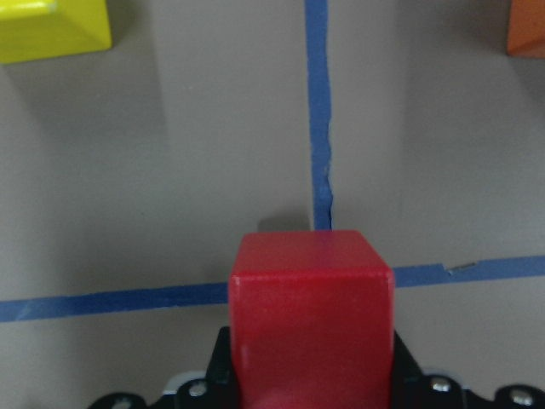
(1) The point at (195, 294) — depth?
1: 12.5 inches 2: 39.3 inches 3: 7.1 inches 4: 22.2 inches
Solution: 3
(2) What depth would a depth sensor at the camera report for the point at (490, 296)?
1: 2.4 inches 2: 4.2 inches 3: 7.3 inches 4: 1.4 inches
Solution: 3
(3) the camera and the point at (62, 180) less than 3.3 inches apart?
1: Yes 2: No
Solution: 2
